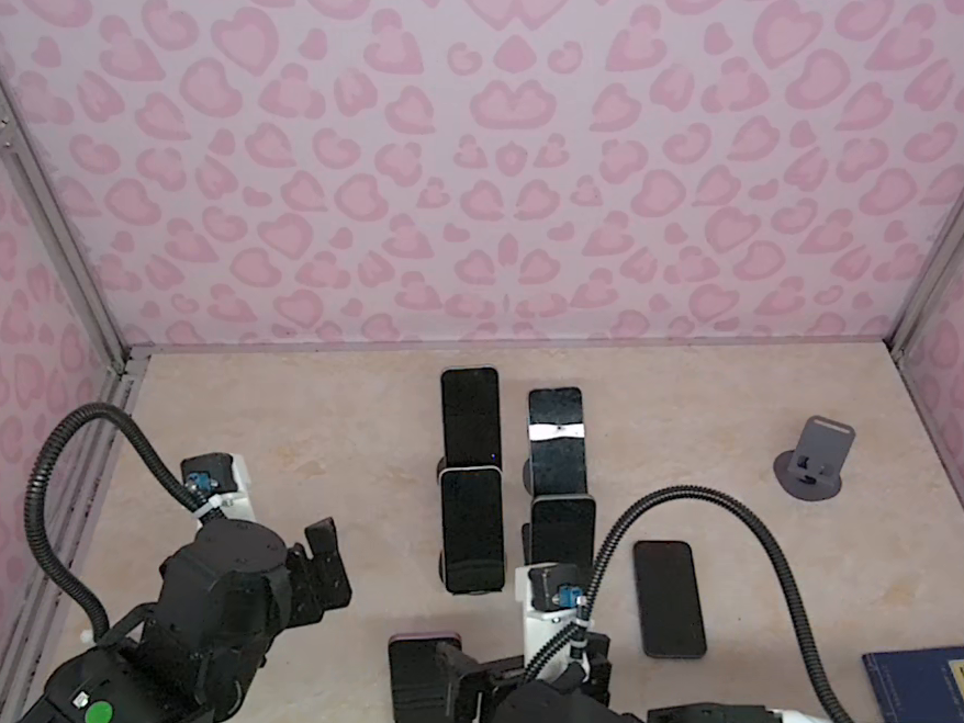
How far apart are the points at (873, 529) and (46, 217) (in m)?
1.117
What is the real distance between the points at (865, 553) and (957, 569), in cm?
10.9
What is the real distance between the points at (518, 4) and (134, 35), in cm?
42.6
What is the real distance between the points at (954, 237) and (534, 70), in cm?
62.0
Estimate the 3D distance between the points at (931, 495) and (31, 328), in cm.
118.4
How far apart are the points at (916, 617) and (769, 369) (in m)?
0.404
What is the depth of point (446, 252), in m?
1.140
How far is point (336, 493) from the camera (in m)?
1.066
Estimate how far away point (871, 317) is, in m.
1.241
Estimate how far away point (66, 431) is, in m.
0.454
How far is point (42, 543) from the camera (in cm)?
45.0
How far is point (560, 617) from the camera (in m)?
0.589
